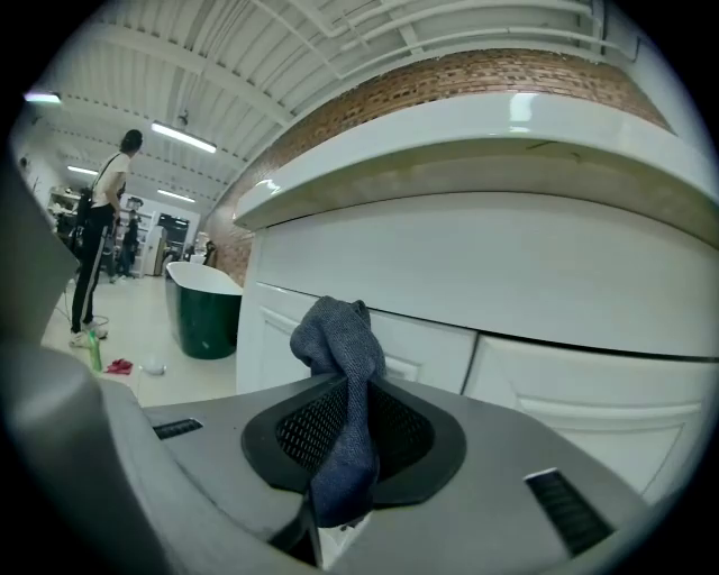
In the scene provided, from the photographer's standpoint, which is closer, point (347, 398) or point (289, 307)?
point (347, 398)

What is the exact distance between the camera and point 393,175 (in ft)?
0.396

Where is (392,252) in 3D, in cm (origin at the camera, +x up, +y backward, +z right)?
(3.1, -15.0, 3.0)

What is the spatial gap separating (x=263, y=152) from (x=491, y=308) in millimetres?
3371

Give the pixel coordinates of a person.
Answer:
(102, 226)

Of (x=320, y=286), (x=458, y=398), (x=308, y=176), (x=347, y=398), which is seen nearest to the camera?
(x=458, y=398)

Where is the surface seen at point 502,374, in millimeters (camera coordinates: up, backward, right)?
(-61, -88, 99)

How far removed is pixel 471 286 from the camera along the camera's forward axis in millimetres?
110

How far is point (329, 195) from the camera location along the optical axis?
0.163 m

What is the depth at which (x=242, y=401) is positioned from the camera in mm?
56

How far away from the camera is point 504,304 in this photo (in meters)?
0.095

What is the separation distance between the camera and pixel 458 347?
110 mm

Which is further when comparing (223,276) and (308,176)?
(223,276)

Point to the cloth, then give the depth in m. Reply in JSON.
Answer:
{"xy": [339, 349], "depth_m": 0.101}

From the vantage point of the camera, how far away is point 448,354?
11.3 cm

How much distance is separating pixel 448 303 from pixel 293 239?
0.215m

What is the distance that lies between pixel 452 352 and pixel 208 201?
5.806m

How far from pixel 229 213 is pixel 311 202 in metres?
3.238

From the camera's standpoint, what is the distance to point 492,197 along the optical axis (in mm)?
103
